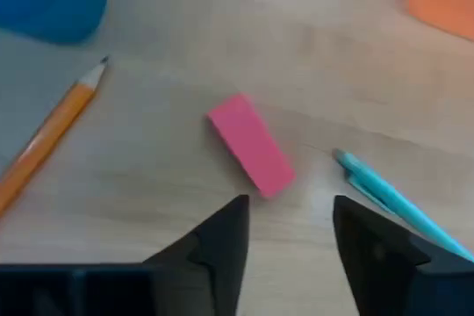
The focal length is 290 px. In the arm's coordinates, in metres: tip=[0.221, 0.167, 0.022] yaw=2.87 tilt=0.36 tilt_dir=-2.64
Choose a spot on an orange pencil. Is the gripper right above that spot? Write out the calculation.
Orange pencil: at (40, 145)
Spot straight below the gripper: (274, 192)
Offset right in the picture ≈ -0.097 m
Offset up in the picture ≈ 0.026 m
Picture right, in the arm's axes = (cos(yaw), sin(yaw)) = (cos(2.87), sin(2.87)) = (-0.963, 0.268)
Picture up, in the arm's axes = (-sin(yaw), cos(yaw)) = (-0.268, -0.963)
Move = offset right × picture right + offset up × picture up = -0.097 × (-0.963, 0.268) + 0.026 × (-0.268, -0.963) = (0.086, -0.051) m
Target = tip + move = (0.221, 0.167) + (0.086, -0.051) = (0.307, 0.116) m
Distance to move = √(0.086² + (-0.051)²) = 0.100 m
Lined up (within 0.02 m)? 0.100 ≥ 0.02, so no
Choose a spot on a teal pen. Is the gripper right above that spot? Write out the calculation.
Teal pen: at (405, 211)
Spot straight below the gripper: (274, 192)
Offset right in the picture ≈ 0.078 m
Offset up in the picture ≈ -0.016 m
Picture right, in the arm's axes = (cos(yaw), sin(yaw)) = (cos(2.87), sin(2.87)) = (-0.963, 0.268)
Picture up, in the arm's axes = (-sin(yaw), cos(yaw)) = (-0.268, -0.963)
Move = offset right × picture right + offset up × picture up = 0.078 × (-0.963, 0.268) + (-0.016) × (-0.268, -0.963) = (-0.071, 0.036) m
Target = tip + move = (0.221, 0.167) + (-0.071, 0.036) = (0.150, 0.203) m
Distance to move = √((-0.071)² + 0.036²) = 0.080 m
Lined up (within 0.02 m)? 0.080 ≥ 0.02, so no
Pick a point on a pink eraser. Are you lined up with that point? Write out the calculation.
Pink eraser: at (249, 145)
Spot straight below the gripper: (274, 192)
Offset right in the picture ≈ -0.013 m
Offset up in the picture ≈ 0.024 m
Picture right, in the arm's axes = (cos(yaw), sin(yaw)) = (cos(2.87), sin(2.87)) = (-0.963, 0.268)
Picture up, in the arm's axes = (-sin(yaw), cos(yaw)) = (-0.268, -0.963)
Move = offset right × picture right + offset up × picture up = -0.013 × (-0.963, 0.268) + 0.024 × (-0.268, -0.963) = (0.006, -0.027) m
Target = tip + move = (0.221, 0.167) + (0.006, -0.027) = (0.227, 0.140) m
Distance to move = √(0.006² + (-0.027)²) = 0.028 m
Lined up (within 0.02 m)? 0.028 ≥ 0.02, so no
